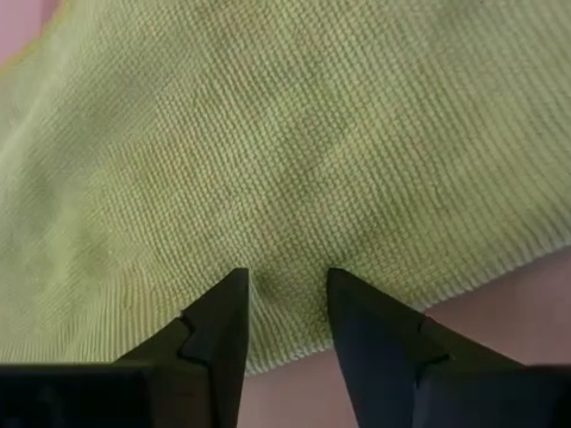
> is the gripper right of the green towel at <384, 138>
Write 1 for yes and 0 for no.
0
